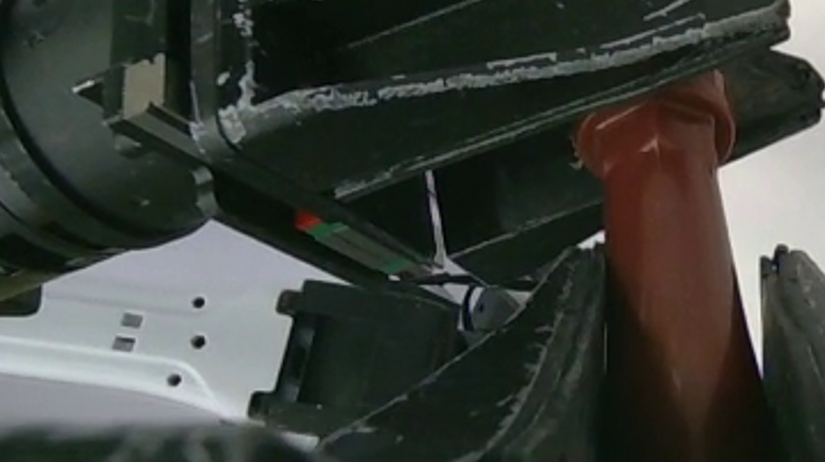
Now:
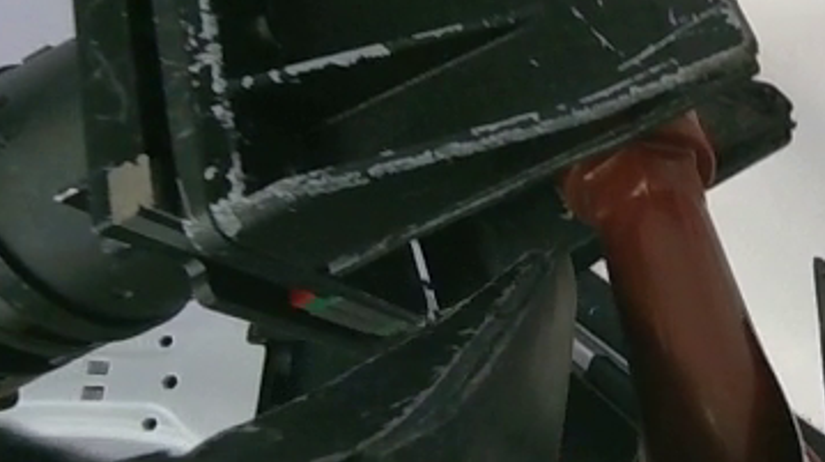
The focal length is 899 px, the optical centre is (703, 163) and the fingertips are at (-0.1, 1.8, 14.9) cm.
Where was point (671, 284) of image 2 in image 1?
[663, 246]
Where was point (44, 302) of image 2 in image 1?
[65, 201]
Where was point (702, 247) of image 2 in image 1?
[702, 216]
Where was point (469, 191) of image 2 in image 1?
[481, 129]
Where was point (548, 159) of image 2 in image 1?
[563, 104]
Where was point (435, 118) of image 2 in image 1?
[454, 49]
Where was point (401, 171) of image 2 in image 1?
[410, 96]
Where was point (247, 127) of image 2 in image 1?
[265, 37]
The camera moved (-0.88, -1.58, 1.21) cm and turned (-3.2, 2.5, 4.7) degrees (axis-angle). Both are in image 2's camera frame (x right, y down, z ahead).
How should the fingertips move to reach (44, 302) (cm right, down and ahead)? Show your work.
Match in image 1: (65, 201)
Lens distortion: small
With the camera's turn undone = (65, 201) rotated by (3.2, -2.5, -4.7) degrees = (9, 207)
Parallax in y = 207 - 302 = -95 px
Pixels from centre = 207 - 163 = 44 px
Depth = (focal length × move down - pixels from centre × move ahead) / parallax = (899 × (-1.58) - 44 × 1.21) / (-95) = (-1420.42 - 53.24) / (-95) = -1473.66 / (-95) = 15.5 cm
Right of the camera = (x - centre x) × depth / focal length = (44 - 703) × 15.5 / 899 = -11.4 cm
Down from the camera = (y - centre y) × depth / focal length = (302 - 163) × 15.5 / 899 = 2.4 cm
Offset = (right, down, depth) - fingertips = (-11.4, 2.4, 15.5) - (-0.1, 1.8, 14.9) = (-11.3, 0.6, 0.6) cm
If I closed now, would that point be between the fingertips? no
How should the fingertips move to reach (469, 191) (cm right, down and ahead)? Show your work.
Match in image 1: (481, 129)
Lens distortion: small
With the camera's turn undone = (481, 129) rotated by (3.2, -2.5, -4.7) degrees = (434, 98)
Parallax in y = 98 - 191 = -93 px
Pixels from centre = 98 - 163 = -65 px
Depth = (focal length × move down - pixels from centre × move ahead) / parallax = (899 × (-1.58) - (-65) × 1.21) / (-93) = (-1420.42 - (-78.65)) / (-93) = -1341.77 / (-93) = 14.4 cm
Right of the camera = (x - centre x) × depth / focal length = (469 - 703) × 14.4 / 899 = -3.7 cm
Down from the camera = (y - centre y) × depth / focal length = (191 - 163) × 14.4 / 899 = 0.4 cm
Offset = (right, down, depth) - fingertips = (-3.7, 0.4, 14.4) - (-0.1, 1.8, 14.9) = (-3.6, -1.4, -0.5) cm
If I closed now, would that point be between the fingertips? maybe
